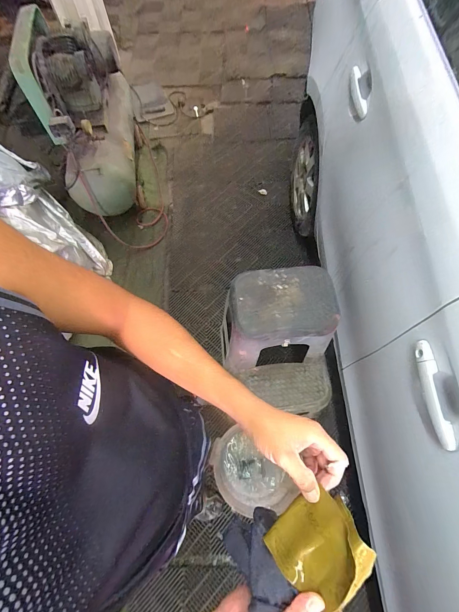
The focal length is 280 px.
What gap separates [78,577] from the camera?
0.780ft

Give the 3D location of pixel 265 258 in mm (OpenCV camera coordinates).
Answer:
(214, -274, 1682)

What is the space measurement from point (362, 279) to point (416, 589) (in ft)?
3.006

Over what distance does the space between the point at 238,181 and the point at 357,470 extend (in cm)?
176.5

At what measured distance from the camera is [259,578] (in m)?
0.298

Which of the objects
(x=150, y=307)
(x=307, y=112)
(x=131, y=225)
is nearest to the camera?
(x=150, y=307)

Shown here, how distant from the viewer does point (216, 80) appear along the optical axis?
220.1 centimetres

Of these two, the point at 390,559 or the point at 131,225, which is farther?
the point at 131,225

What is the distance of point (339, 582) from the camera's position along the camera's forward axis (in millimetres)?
270

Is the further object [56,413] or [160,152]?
[160,152]

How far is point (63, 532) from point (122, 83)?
1.995 meters

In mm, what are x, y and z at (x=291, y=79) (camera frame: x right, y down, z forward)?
(469, -1731, 2246)

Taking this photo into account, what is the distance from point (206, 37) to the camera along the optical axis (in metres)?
2.141

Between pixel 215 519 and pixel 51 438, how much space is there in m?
1.190

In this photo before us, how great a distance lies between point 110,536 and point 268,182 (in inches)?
78.82

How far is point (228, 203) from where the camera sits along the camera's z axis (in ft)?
6.202

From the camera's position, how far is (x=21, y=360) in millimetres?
210

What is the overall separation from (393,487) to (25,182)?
1.863 meters

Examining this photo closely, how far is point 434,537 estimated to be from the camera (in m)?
0.810

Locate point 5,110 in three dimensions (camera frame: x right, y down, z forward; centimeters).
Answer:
(-136.3, -118.5, 174.8)

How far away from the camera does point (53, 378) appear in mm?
234

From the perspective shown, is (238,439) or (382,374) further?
(238,439)

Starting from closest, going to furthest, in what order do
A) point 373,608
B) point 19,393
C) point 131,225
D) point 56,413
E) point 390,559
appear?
point 19,393
point 56,413
point 390,559
point 373,608
point 131,225
